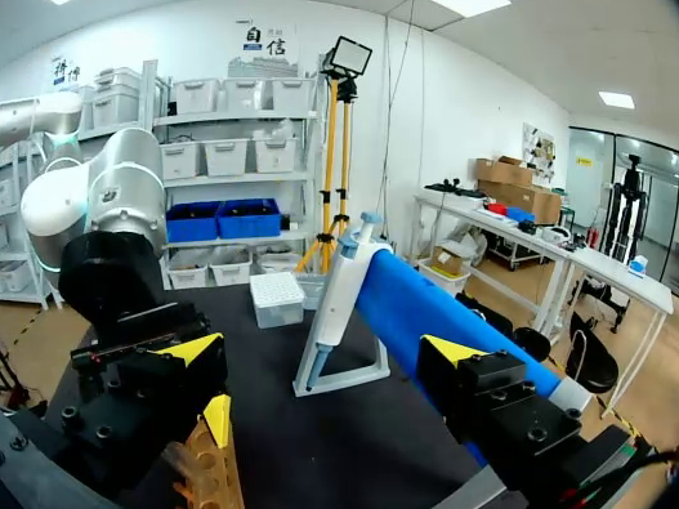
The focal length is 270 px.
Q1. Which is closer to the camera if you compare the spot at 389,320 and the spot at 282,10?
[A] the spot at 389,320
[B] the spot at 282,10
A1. A

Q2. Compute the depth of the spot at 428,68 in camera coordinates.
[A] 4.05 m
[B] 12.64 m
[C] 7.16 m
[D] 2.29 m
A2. D

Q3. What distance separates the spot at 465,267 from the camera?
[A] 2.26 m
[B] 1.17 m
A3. A

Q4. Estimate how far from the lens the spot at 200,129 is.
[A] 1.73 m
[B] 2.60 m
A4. A

